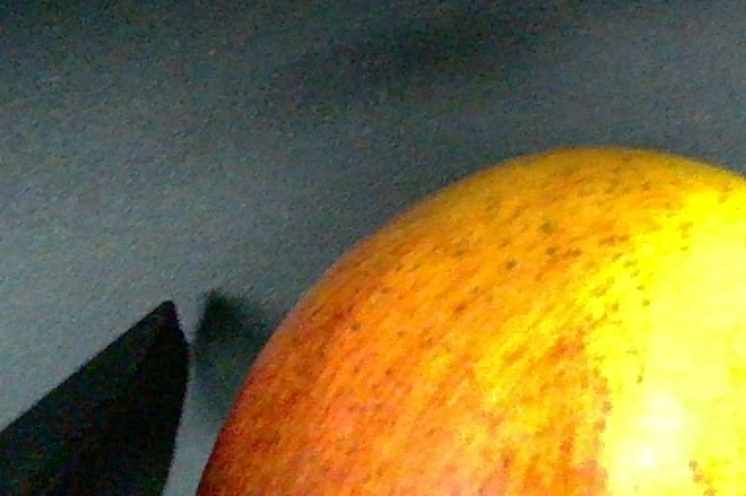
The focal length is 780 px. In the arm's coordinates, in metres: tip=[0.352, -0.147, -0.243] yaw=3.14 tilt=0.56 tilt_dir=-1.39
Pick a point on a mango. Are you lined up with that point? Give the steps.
Mango: at (542, 395)
Spot straight below the gripper: (468, 323)
Gap right in the picture ~ 0.007 m
Gap up in the picture ~ 0.003 m
Picture right, in the arm's axes = (cos(yaw), sin(yaw)) = (cos(3.14), sin(3.14)) = (-1.000, 0.002)
Picture up, in the arm's axes = (-sin(yaw), cos(yaw)) = (-0.002, -1.000)
Move = gap right * picture right + gap up * picture up = 0.007 * (-1.000, 0.002) + 0.003 * (-0.002, -1.000) = (-0.007, -0.003) m
New position = tip + move = (0.352, -0.147) + (-0.007, -0.003) = (0.345, -0.150) m
Length of the move = sqrt((-0.007)**2 + (-0.003)**2) = 0.008 m
Lined up (within 0.02 m)? 0.008 < 0.02, so yes
